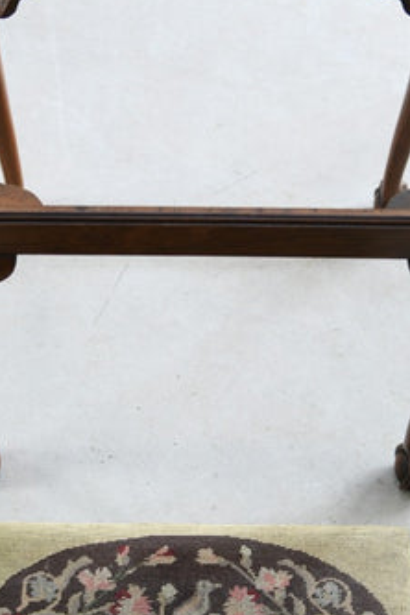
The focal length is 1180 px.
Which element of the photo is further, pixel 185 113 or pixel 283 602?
pixel 185 113

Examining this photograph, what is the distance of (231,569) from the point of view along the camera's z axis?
1518mm

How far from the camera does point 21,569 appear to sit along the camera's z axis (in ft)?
4.96

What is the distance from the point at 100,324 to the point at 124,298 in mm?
64

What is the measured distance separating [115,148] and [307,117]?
13.7 inches

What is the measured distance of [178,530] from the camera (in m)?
1.56

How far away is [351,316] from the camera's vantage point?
6.02 ft

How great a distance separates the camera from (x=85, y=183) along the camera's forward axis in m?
2.00

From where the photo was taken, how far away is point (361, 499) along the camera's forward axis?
1.63m

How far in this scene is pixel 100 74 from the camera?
2161 mm

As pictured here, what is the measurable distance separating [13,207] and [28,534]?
490 mm

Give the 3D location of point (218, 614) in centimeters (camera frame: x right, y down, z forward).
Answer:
(2, 39, 148)

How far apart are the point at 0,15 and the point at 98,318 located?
19.3 inches

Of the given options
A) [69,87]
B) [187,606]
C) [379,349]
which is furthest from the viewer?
[69,87]

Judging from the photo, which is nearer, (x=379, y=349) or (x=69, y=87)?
(x=379, y=349)

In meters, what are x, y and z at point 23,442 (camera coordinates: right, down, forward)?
(-0.26, 0.19, 1.68)

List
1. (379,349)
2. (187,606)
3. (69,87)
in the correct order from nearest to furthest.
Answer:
(187,606) < (379,349) < (69,87)

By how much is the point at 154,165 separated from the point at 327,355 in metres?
0.48

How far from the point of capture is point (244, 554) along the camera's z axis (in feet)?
5.03

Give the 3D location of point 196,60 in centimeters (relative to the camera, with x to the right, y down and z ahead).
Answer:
(-2, -46, 219)

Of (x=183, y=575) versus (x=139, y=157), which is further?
(x=139, y=157)

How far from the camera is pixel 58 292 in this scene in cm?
185

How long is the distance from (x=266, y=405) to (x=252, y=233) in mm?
487
